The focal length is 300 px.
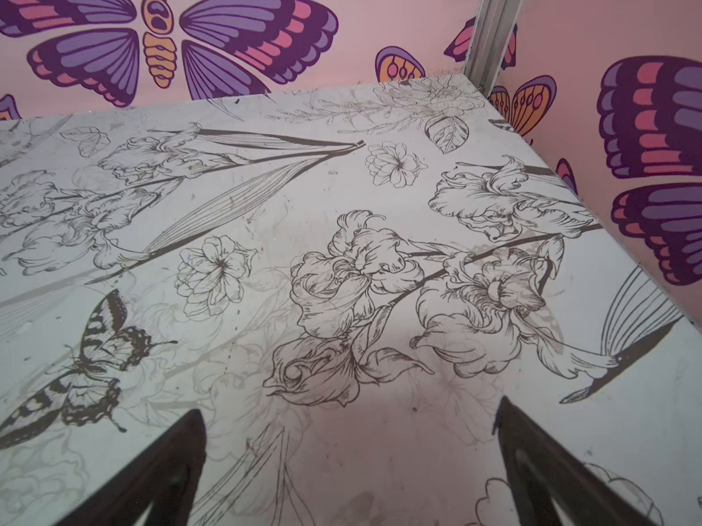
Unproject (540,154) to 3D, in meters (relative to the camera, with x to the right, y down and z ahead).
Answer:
(0.227, -0.123, 0.353)

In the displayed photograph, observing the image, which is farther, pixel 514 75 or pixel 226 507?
pixel 514 75

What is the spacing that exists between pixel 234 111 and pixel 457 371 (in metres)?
0.333

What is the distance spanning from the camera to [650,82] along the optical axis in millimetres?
232

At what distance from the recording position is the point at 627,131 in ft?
0.836

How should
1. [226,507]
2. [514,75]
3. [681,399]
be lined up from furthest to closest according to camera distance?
[514,75] > [681,399] > [226,507]

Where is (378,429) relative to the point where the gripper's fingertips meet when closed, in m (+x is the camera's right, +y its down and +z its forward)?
(0.015, 0.031, 0.058)

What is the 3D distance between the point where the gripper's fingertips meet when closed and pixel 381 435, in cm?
6.7

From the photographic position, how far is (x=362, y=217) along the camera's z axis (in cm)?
23.7

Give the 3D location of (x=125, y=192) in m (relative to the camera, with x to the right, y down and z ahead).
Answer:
(-0.195, -0.057, 0.256)

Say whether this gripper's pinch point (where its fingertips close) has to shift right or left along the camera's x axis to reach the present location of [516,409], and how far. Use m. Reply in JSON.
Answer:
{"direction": "right", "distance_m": 0.049}

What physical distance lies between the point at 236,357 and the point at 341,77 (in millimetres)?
365

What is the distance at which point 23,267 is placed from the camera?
8.31 inches

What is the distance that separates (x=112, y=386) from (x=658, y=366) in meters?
0.307

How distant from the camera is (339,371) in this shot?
169 millimetres

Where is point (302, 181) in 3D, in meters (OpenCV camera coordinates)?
(-0.044, -0.068, 0.263)

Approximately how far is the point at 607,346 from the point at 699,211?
0.450 feet

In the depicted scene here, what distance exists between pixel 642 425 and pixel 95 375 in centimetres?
29.4

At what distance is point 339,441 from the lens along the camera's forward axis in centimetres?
15.0

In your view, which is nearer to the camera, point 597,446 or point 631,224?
point 597,446

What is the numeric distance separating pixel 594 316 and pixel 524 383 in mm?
69

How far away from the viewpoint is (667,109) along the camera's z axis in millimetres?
225

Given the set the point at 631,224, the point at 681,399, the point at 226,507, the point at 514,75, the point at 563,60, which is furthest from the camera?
the point at 514,75

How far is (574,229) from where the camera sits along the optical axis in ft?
0.750

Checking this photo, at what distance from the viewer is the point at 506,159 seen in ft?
0.915

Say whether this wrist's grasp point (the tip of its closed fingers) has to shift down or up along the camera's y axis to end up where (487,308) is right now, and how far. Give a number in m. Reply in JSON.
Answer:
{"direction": "up", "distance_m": 0.021}

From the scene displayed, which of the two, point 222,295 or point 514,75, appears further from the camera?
point 514,75
